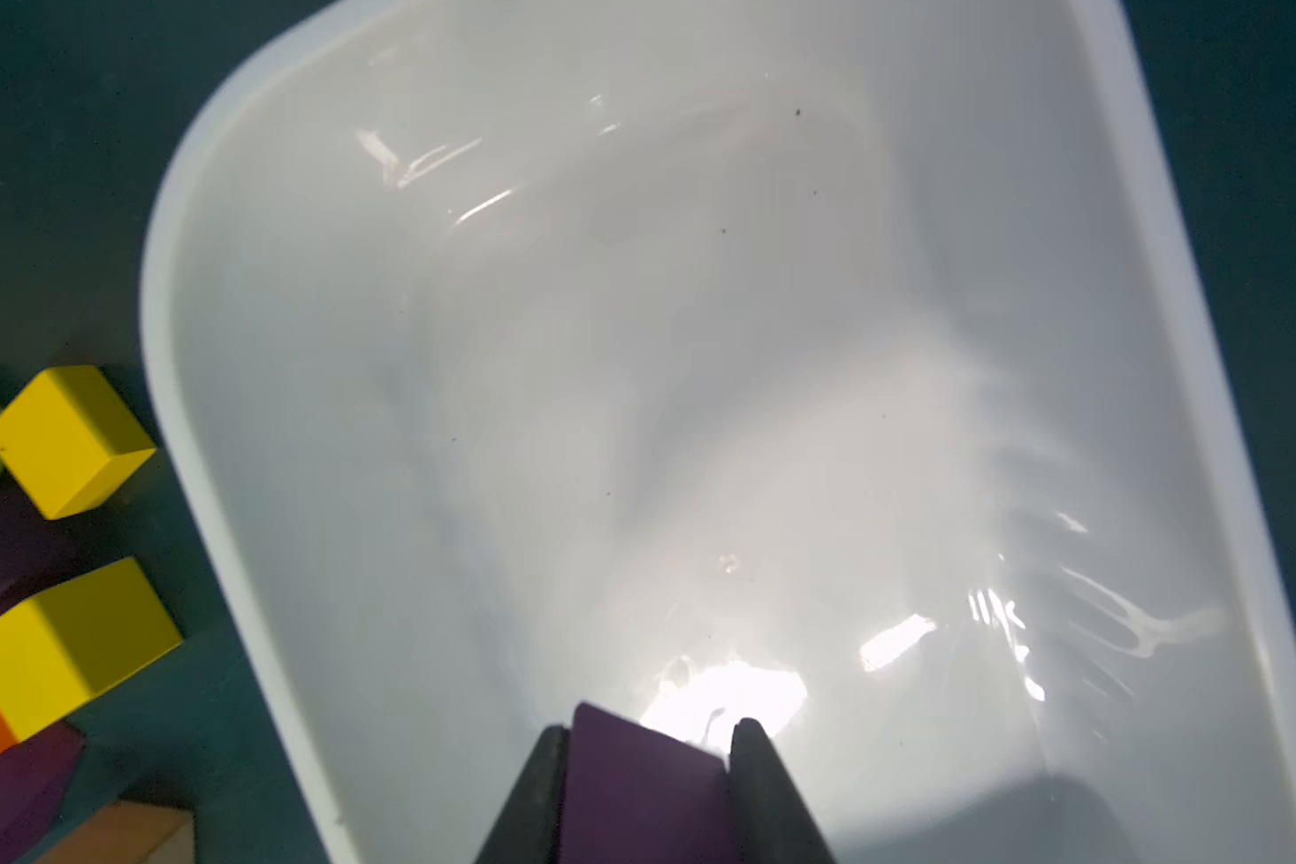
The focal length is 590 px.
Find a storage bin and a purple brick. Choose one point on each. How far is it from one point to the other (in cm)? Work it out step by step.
Storage bin: at (230, 201), depth ≈ 10.8 cm
Purple brick: at (652, 833), depth ≈ 7.4 cm
Gap in the image plane ≈ 11.5 cm
Depth gap = 10.8 - 7.4 = 3.4 cm
Straight-line distance = √(gap in the image plane² + depth gap²) = √(11.5² + 3.4²) = 12.0 cm
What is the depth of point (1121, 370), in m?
0.10
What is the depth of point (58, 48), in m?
0.17
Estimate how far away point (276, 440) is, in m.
0.12
